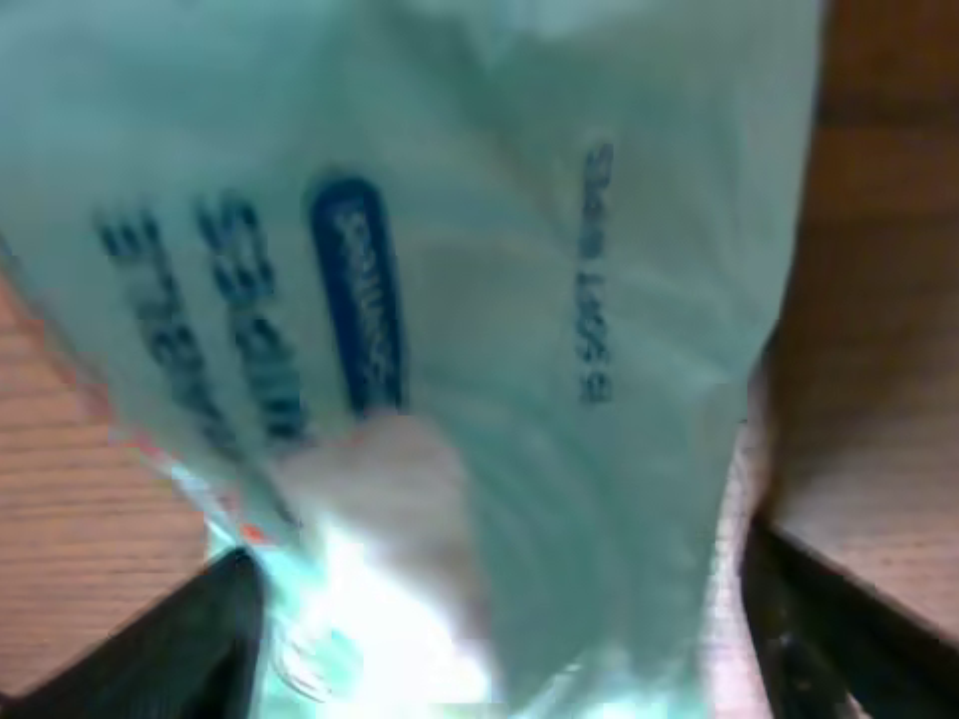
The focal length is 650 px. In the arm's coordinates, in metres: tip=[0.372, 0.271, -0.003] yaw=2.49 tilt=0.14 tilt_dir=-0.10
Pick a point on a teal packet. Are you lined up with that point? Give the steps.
Teal packet: pixel (454, 300)
Spot straight below the gripper: (484, 594)
Gap right in the picture ~ -0.003 m
Gap up in the picture ~ 0.049 m
Picture right, in the arm's axes = (cos(yaw), sin(yaw)) = (cos(2.49), sin(2.49)) = (-0.795, 0.606)
Picture up, in the arm's axes = (-sin(yaw), cos(yaw)) = (-0.606, -0.795)
Move = gap right * picture right + gap up * picture up = -0.003 * (-0.795, 0.606) + 0.049 * (-0.606, -0.795) = (-0.027, -0.041) m
Target = tip + move = (0.372, 0.271) + (-0.027, -0.041) = (0.345, 0.230) m
Length of the move = sqrt((-0.027)**2 + (-0.041)**2) = 0.049 m
Lined up (within 0.02 m)? 0.049 >= 0.02, so no
